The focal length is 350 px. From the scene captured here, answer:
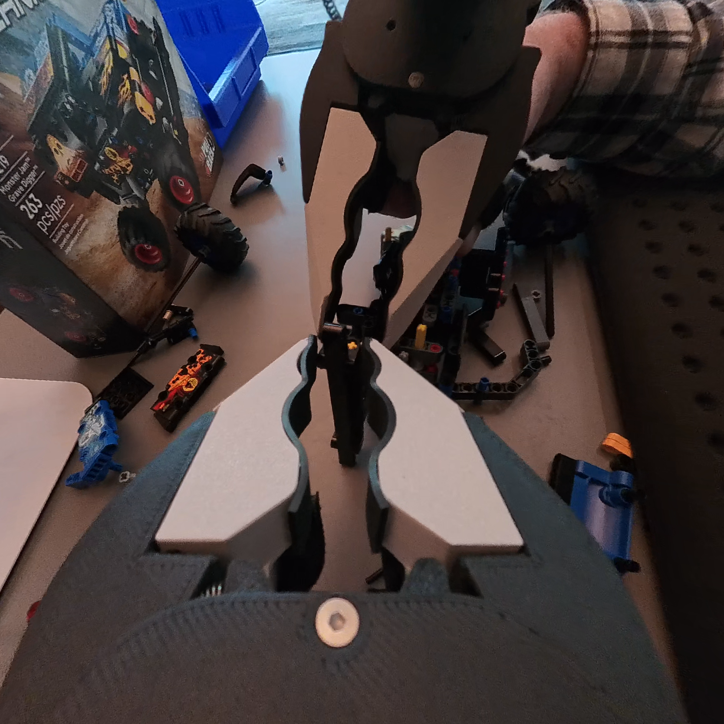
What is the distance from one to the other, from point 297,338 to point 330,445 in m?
0.094

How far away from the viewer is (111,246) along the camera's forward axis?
0.229 meters

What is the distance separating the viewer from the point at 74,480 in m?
0.203

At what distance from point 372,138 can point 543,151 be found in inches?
6.80

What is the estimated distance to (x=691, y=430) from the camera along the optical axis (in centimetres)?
17.5

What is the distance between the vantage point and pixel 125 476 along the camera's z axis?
20.8 cm

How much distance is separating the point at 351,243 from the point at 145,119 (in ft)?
0.758

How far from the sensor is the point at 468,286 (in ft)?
0.753

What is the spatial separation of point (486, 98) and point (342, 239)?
78 millimetres

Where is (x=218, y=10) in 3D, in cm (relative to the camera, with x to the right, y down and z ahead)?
(-18.5, -44.4, 45.6)

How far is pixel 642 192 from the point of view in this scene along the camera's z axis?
267mm

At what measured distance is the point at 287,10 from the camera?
2.769 metres

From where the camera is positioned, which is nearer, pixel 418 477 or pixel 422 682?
pixel 422 682

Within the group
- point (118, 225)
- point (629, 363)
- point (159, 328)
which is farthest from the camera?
point (159, 328)

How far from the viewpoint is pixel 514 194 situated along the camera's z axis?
25.3 cm

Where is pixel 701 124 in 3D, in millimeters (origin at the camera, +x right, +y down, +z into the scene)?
(212, -149, 243)

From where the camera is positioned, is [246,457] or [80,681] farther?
[246,457]

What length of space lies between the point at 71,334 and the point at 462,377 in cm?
28.0

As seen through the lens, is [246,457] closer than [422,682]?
No

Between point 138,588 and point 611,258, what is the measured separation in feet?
0.960

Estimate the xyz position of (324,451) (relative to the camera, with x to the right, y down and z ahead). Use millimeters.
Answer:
(-24, 55, 210)

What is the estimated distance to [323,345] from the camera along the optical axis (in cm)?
13.9

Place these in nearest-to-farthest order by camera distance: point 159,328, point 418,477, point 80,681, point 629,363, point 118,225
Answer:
point 80,681 → point 418,477 → point 629,363 → point 118,225 → point 159,328
